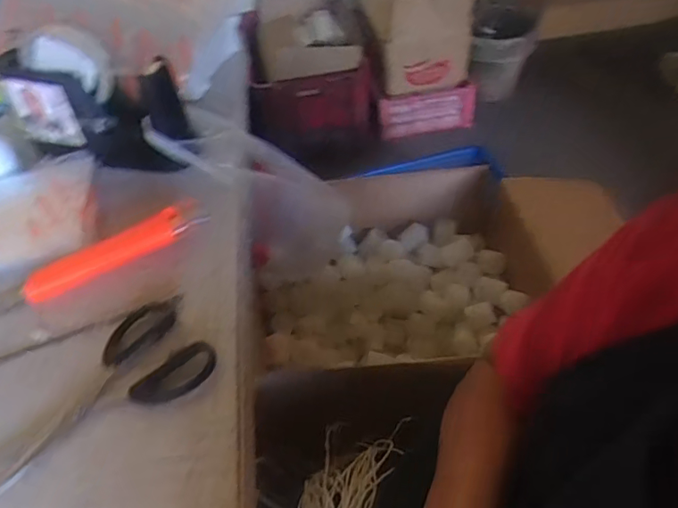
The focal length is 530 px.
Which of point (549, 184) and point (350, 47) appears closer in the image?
point (549, 184)

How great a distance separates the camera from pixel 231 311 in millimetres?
425

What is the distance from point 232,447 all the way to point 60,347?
0.541 feet

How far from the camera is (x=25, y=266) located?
452 millimetres

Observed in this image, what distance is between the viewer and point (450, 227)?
88.8 centimetres

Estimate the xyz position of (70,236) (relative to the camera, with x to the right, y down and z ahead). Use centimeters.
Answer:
(-23.5, -1.5, 46.6)

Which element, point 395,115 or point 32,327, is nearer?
point 32,327

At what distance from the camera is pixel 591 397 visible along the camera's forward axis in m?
0.257

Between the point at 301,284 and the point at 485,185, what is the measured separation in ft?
1.107

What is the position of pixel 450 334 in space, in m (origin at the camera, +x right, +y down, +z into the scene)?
(0.174, 0.125, 0.829)

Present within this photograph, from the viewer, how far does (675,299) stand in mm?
231

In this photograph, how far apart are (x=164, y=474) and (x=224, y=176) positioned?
288 mm

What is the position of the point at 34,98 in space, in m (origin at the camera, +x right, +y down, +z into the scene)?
(-0.291, -0.149, 0.510)

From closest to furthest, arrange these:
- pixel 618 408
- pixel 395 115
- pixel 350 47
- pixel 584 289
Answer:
pixel 618 408, pixel 584 289, pixel 350 47, pixel 395 115

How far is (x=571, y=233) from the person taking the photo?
88.4 centimetres

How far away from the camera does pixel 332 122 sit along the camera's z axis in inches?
64.62

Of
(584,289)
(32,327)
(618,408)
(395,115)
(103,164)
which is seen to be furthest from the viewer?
(395,115)

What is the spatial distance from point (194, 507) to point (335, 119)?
4.785 feet

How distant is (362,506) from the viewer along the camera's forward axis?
0.484 metres

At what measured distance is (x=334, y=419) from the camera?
0.628m

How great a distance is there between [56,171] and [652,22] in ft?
6.824

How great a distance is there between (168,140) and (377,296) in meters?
0.453

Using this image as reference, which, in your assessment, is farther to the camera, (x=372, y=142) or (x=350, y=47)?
(x=372, y=142)
